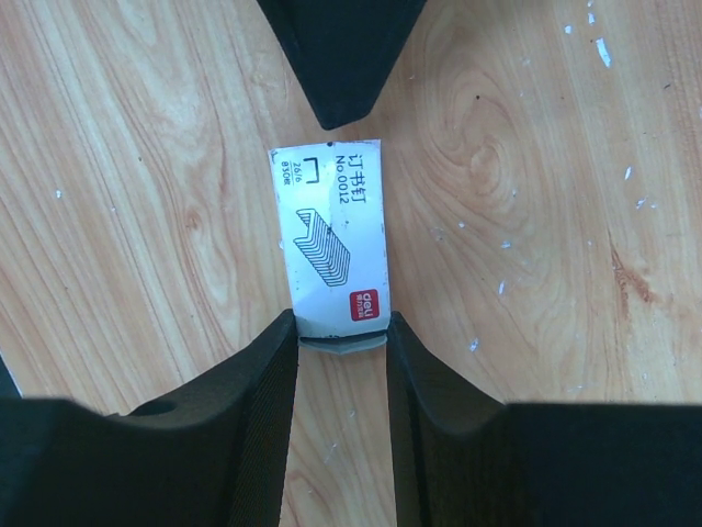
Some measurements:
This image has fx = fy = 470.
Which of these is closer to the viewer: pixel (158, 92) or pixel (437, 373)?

Pixel (437, 373) is closest.

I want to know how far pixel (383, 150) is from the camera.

About 0.146m from the camera.

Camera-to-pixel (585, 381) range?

About 0.161m from the camera.

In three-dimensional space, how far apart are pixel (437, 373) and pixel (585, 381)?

About 0.093m.

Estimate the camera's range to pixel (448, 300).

Roughly 0.154m.

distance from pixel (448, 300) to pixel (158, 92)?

roughly 0.110m

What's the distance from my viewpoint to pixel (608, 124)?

0.146m, roughly.

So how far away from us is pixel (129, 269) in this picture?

Depth: 0.150m.

